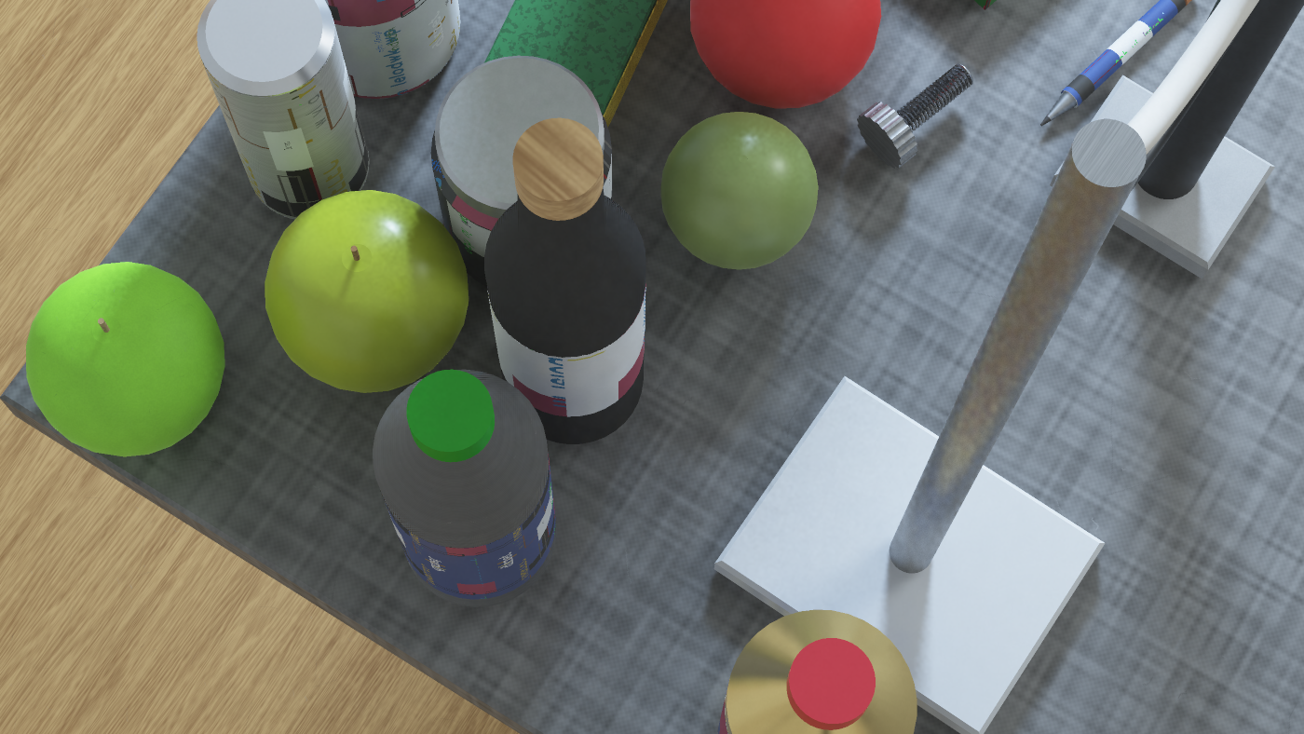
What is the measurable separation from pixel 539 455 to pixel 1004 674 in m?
0.222

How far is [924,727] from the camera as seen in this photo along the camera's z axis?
0.926 m

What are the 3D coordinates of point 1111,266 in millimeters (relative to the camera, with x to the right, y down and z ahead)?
(200, -44, 990)

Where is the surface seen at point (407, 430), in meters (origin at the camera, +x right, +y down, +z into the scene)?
(-0.087, 0.023, 0.812)

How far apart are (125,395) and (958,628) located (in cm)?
34.7

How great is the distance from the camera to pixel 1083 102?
39.96 inches

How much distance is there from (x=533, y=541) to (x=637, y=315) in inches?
3.93

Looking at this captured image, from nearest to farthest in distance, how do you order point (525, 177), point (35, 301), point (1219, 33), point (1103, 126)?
point (1103, 126), point (1219, 33), point (525, 177), point (35, 301)

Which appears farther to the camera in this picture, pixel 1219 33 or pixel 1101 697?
pixel 1101 697

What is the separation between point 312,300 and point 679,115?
0.201m

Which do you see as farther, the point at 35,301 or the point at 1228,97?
the point at 35,301

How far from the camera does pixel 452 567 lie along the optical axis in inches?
34.44

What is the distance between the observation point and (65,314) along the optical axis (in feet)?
2.966

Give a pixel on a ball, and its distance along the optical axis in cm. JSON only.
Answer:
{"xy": [739, 190], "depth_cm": 93.0}

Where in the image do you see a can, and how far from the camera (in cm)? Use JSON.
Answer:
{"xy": [285, 99], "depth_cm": 87.5}

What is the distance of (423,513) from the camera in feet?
2.699

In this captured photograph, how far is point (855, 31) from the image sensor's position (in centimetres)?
95.7

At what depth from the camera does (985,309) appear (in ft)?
3.226

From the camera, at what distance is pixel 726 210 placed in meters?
0.933
